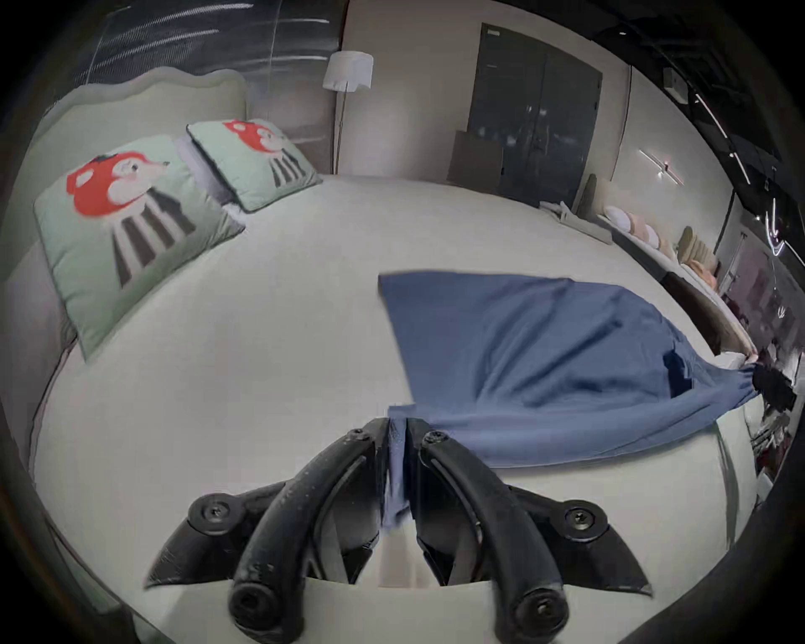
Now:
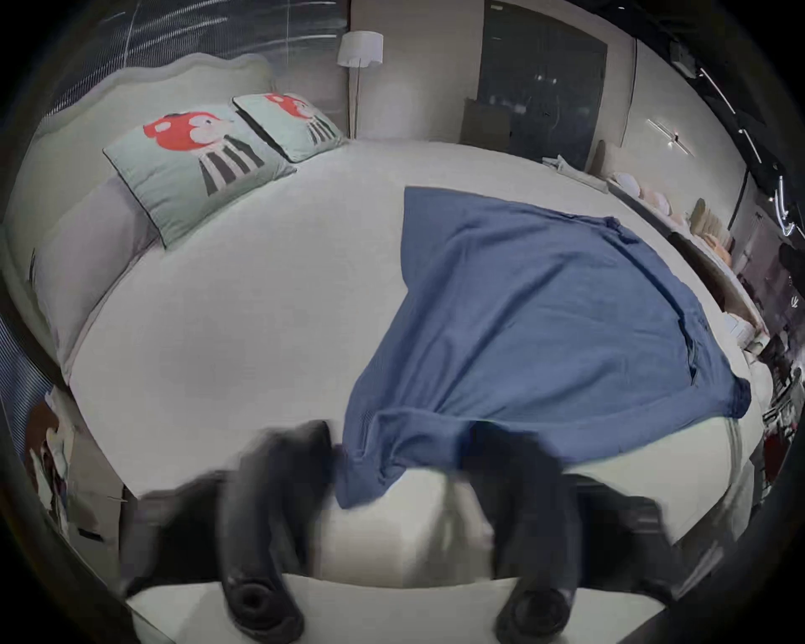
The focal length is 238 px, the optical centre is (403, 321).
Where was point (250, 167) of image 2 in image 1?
[176, 237]
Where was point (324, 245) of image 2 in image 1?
[231, 461]
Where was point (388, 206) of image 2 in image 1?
[338, 351]
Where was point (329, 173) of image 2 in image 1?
[277, 242]
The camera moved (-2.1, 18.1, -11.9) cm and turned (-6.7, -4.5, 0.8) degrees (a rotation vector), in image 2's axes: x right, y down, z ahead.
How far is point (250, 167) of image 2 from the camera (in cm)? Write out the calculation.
In image 1: (176, 237)
Lens distortion: too large to triangulate
Depth ~ 39.6 cm
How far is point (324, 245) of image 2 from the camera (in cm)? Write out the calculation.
In image 1: (231, 461)
Lens distortion: too large to triangulate
Depth ~ 26.6 cm
